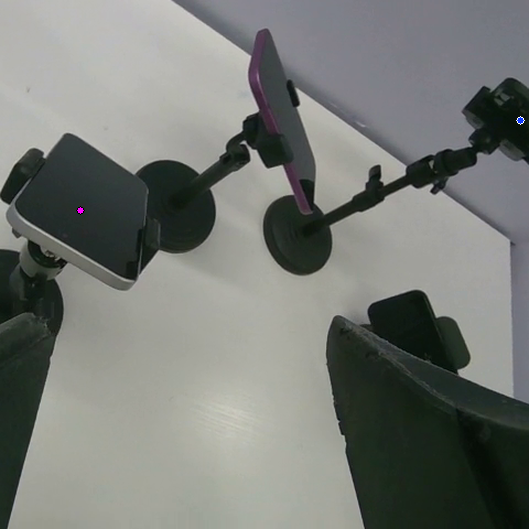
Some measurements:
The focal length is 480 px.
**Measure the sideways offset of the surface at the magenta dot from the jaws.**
2.5 inches to the left.

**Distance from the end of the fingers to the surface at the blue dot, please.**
16.2 inches.

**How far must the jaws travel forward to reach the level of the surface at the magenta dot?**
4.2 inches.

